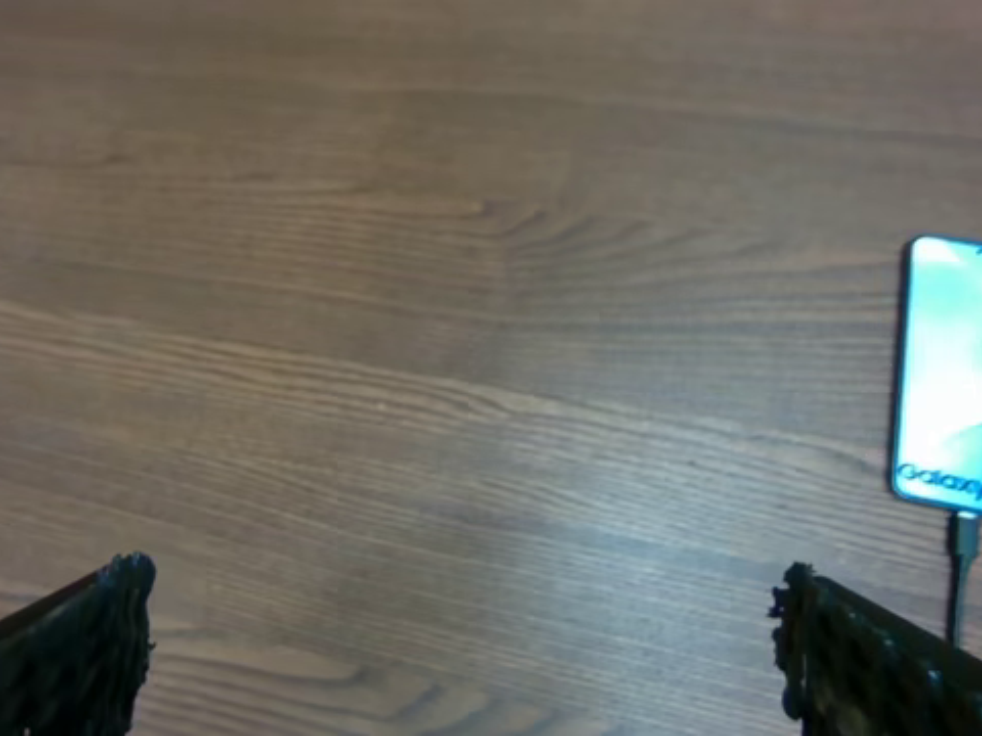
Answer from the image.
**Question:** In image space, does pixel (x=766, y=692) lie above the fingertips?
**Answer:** no

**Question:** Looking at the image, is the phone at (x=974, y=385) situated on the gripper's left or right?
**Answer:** right

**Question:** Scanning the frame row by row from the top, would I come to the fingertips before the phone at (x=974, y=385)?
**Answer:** no

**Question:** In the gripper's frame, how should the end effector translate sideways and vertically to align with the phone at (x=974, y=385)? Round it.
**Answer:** 0.27 meters to the right, then 0.09 meters down

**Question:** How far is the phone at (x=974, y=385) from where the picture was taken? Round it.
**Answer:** about 0.35 meters

